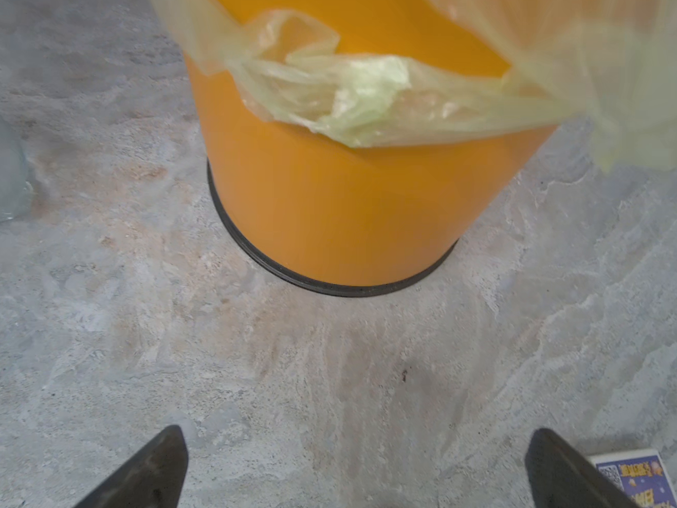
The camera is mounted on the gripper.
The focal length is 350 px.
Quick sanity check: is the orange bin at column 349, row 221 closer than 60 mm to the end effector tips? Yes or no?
no
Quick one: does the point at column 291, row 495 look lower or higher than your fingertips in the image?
lower
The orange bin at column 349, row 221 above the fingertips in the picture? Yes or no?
yes
